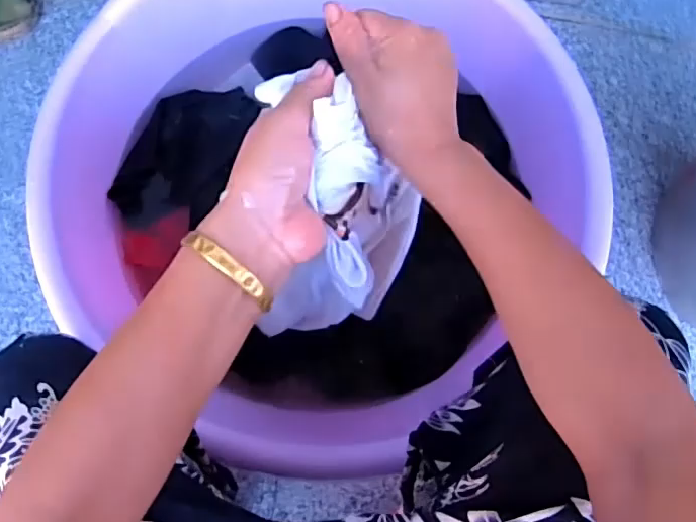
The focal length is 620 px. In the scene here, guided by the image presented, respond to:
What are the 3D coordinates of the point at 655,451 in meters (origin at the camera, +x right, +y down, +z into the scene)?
(0.159, 0.093, 0.277)

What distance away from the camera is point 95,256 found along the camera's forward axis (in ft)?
1.909

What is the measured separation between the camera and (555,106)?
0.591 metres

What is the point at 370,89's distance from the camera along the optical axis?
1.141 ft

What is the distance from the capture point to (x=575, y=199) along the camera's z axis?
0.587 metres

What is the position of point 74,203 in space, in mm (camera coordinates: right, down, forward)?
(-266, -57, 565)

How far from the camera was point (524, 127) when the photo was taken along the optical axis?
2.150 feet

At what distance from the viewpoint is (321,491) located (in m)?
0.688

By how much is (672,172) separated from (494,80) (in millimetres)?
319

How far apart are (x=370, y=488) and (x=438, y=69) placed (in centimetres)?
50.1

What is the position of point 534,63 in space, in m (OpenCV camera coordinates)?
(0.198, -0.200, 0.598)

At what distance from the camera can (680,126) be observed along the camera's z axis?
803 mm

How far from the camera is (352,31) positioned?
352 mm

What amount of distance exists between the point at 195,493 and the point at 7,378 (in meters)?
0.136

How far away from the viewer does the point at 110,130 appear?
2.070 feet

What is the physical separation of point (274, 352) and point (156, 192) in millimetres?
237
